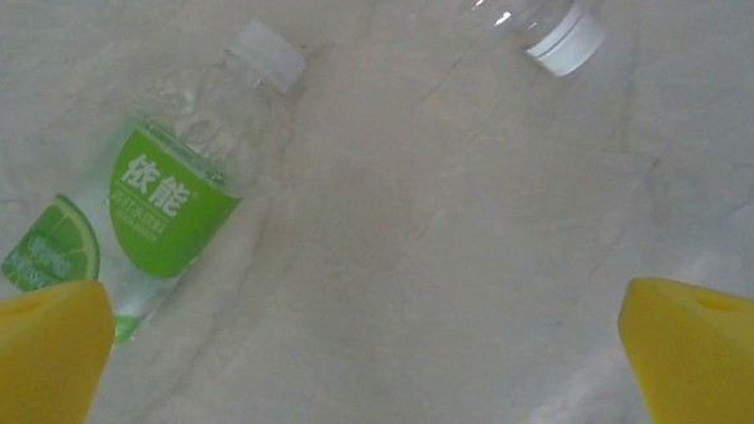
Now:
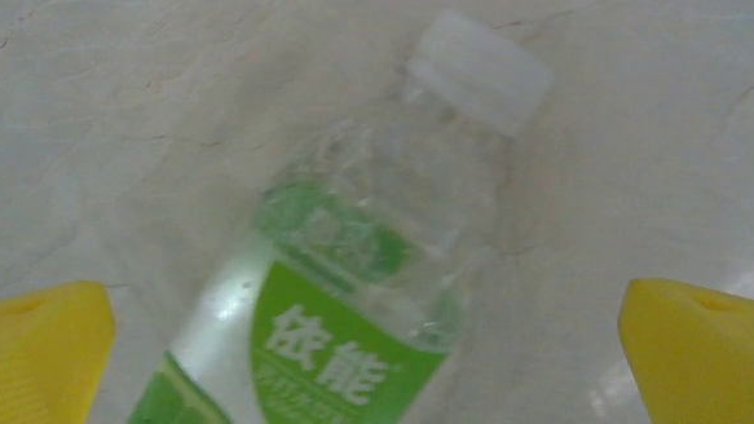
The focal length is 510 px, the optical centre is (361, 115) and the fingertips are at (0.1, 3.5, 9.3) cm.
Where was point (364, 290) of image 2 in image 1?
[183, 149]
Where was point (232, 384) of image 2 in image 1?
[95, 202]
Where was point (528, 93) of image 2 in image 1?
[290, 66]
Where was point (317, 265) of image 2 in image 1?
[159, 134]
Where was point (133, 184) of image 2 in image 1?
[42, 127]
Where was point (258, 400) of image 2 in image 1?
[110, 211]
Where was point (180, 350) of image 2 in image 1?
[66, 190]
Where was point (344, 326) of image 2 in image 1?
[168, 167]
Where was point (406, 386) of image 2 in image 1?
[199, 207]
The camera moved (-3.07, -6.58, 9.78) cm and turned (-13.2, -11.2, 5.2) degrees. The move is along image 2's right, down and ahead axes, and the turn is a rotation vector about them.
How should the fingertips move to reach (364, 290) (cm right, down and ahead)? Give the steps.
Same point in image 1: (183, 149)
Lens distortion: small
Corrected for the turn = (183, 149) rotated by (13.2, 11.2, -5.2) degrees = (287, 43)
Disparity in y = 43 - 290 = -247 px
Pixels from centre = 43 - 115 = -72 px
Depth = (focal length * move down - pixels from centre * move ahead) / disparity = (510 * (-6.58) - (-72) * 9.78) / (-247) = (-3355.8 - (-704.16)) / (-247) = -2651.64 / (-247) = 10.7 cm
Right of the camera = (x - centre x) * depth / focal length = (364 - 361) * 10.7 / 510 = 0.1 cm
Down from the camera = (y - centre y) * depth / focal length = (290 - 115) * 10.7 / 510 = 3.7 cm
From the fingertips = (right, down, depth) - fingertips = (0.1, 3.7, 10.7) - (0.1, 3.5, 9.3) = (0.0, 0.2, 1.4) cm
Between the fingers? maybe
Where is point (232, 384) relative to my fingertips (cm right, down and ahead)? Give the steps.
Same point in image 1: (95, 202)
Lens distortion: small
Corrected for the turn = (95, 202) rotated by (13.2, 11.2, -5.2) degrees = (218, 99)
Disparity in y = 99 - 384 = -285 px
Pixels from centre = 99 - 115 = -16 px
Depth = (focal length * move down - pixels from centre * move ahead) / disparity = (510 * (-6.58) - (-16) * 9.78) / (-285) = (-3355.8 - (-156.48)) / (-285) = -3199.32 / (-285) = 11.2 cm
Right of the camera = (x - centre x) * depth / focal length = (232 - 361) * 11.2 / 510 = -2.8 cm
Down from the camera = (y - centre y) * depth / focal length = (384 - 115) * 11.2 / 510 = 5.9 cm
From the fingertips = (right, down, depth) - fingertips = (-2.8, 5.9, 11.2) - (0.1, 3.5, 9.3) = (-2.9, 2.4, 1.9) cm
Between the fingers? no
